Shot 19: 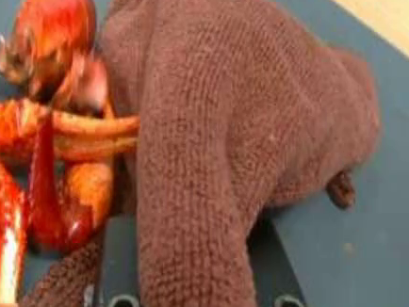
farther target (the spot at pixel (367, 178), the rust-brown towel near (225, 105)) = The spot at pixel (367, 178).
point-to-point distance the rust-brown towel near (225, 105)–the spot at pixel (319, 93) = 45 millimeters.
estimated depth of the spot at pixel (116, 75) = 146 millimeters.
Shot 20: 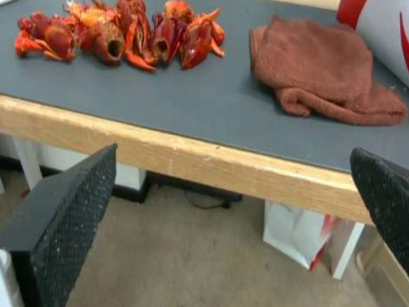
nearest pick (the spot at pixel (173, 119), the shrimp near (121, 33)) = The spot at pixel (173, 119).
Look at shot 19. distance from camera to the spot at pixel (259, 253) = 112 millimeters.
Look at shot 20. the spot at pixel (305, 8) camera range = 524 millimeters.
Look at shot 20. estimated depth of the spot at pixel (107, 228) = 1147 millimeters.
